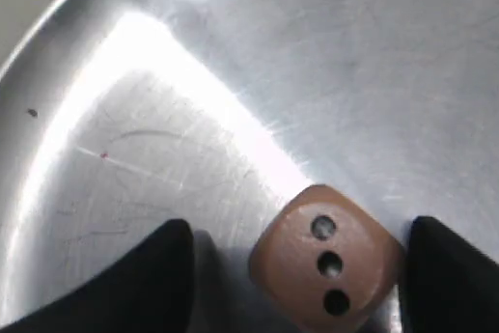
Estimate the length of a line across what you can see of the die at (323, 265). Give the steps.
Physical size ≈ 3.0 cm
Edge pixels: (281, 313), (368, 214)
Apparent size = √((368 - 281)² + (313 - 214)²) = 132 px
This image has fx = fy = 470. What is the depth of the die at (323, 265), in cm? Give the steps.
Distance from the camera = focal length · physical size / apparent size = 470 · 3.0 / 132 = 10.7 cm
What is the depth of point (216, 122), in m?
0.142
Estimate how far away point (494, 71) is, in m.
0.138
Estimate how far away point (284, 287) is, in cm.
10.6
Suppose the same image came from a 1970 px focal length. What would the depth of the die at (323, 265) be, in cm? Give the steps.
Distance from the camera = focal length · physical size / apparent size = 1970 · 3.0 / 132 = 44.8 cm
